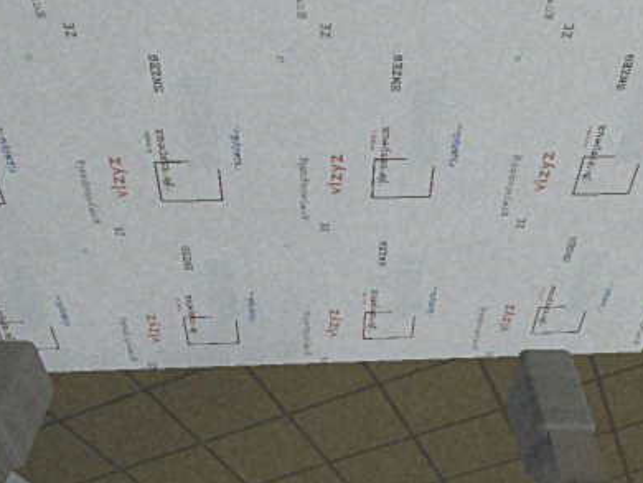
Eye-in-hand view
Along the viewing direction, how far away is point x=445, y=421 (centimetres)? It's 31.7 centimetres away.
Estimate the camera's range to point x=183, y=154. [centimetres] It's roughly 21.7 centimetres from the lens.
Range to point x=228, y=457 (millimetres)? I'd say 329 millimetres.
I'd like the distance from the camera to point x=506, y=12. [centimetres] Its depth is about 18.9 centimetres.
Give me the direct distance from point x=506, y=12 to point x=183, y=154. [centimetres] About 11.2 centimetres, straight-line.
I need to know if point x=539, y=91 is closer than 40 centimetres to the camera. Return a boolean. true
